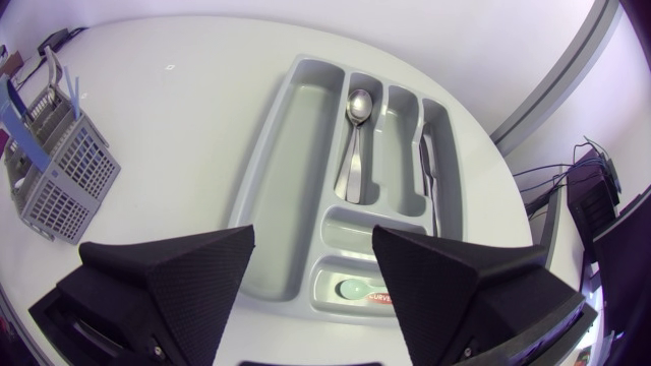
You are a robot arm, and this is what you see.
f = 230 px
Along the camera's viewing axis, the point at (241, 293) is 0.189 meters out.
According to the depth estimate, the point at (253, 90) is 0.364 meters from the camera.
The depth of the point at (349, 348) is 0.203 meters.
